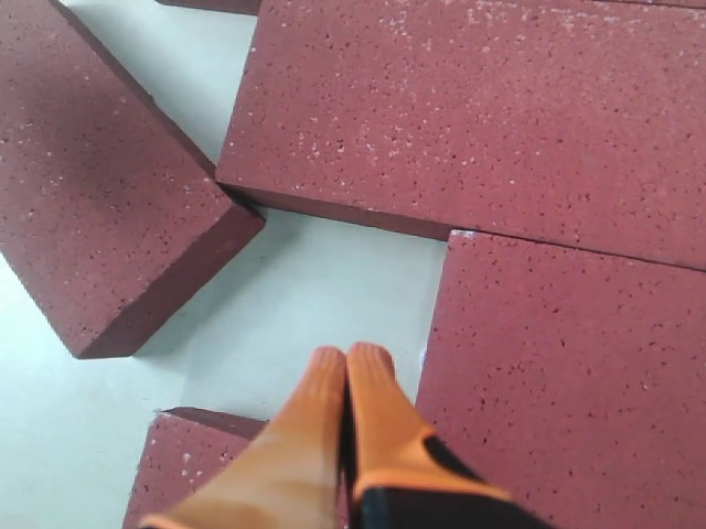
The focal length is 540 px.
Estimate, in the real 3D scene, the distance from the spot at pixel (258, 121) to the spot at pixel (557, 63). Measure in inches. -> About 5.9 in.
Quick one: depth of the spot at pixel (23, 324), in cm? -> That's 35.6 cm.
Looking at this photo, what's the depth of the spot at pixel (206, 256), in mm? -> That's 304 mm.
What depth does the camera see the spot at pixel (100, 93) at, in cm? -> I'd say 31.4 cm.
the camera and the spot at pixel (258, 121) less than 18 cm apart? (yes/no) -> no
